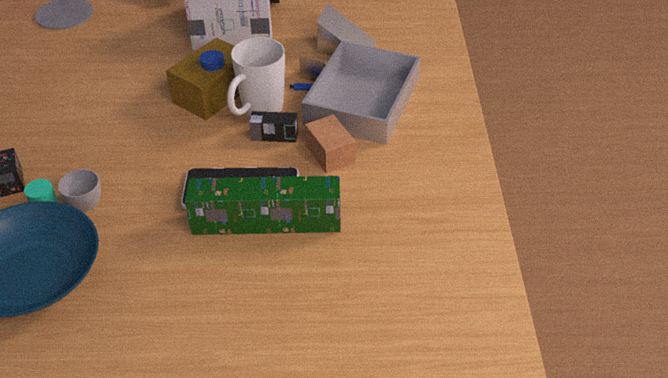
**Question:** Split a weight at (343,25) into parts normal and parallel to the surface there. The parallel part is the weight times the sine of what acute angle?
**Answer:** Around 35°

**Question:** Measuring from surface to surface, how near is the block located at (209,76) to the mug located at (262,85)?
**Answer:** Around 0.9cm

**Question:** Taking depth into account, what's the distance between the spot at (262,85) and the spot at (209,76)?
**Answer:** Around 8.7cm

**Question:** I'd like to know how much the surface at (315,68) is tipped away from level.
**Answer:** Around 90°

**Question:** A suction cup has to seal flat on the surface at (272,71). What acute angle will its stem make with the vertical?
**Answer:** Around 87°

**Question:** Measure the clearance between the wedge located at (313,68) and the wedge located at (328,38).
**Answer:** Around 4.2cm

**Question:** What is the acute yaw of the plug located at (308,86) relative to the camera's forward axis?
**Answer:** Around 87°

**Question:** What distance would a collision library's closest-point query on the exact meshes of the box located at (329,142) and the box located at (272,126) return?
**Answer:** Around 1.6cm

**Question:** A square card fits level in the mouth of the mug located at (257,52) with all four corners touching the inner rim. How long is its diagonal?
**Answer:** Around 7.6cm

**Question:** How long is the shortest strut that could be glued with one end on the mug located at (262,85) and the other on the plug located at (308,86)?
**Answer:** Around 2.4cm

